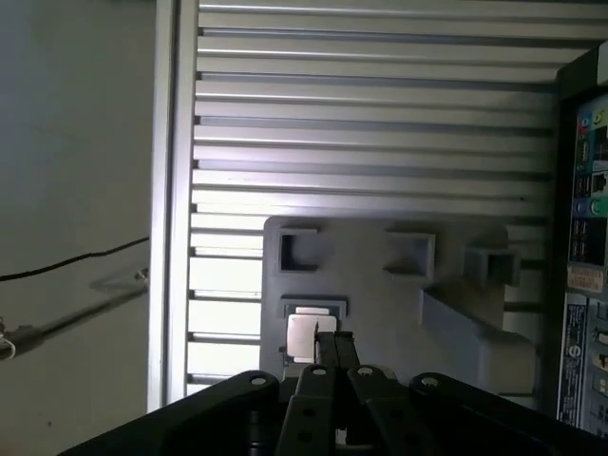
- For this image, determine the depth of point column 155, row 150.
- It's about 34 centimeters away.
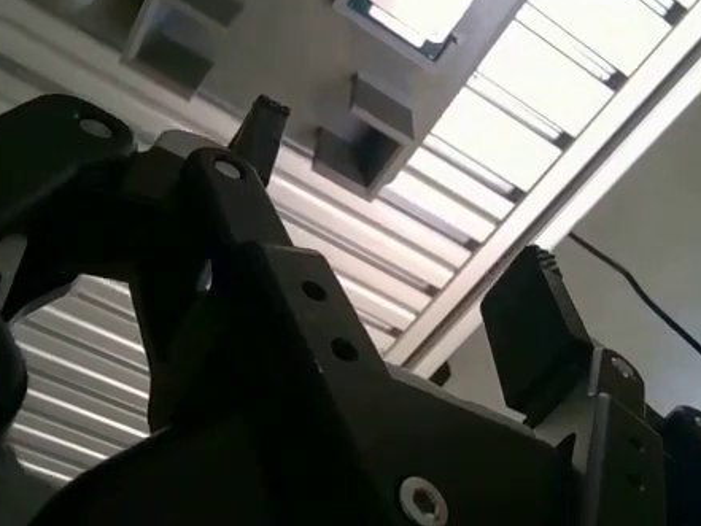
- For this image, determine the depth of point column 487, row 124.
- It's about 32 centimeters away.
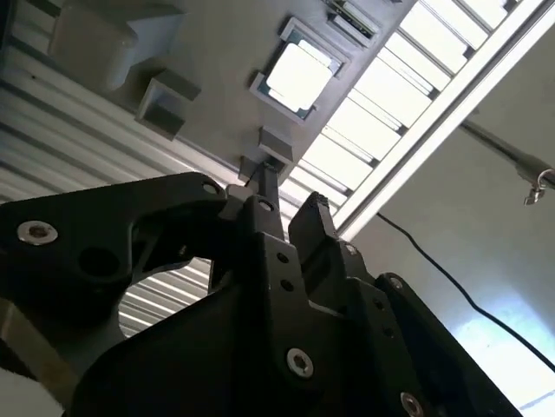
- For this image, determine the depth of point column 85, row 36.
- It's about 14 centimeters away.
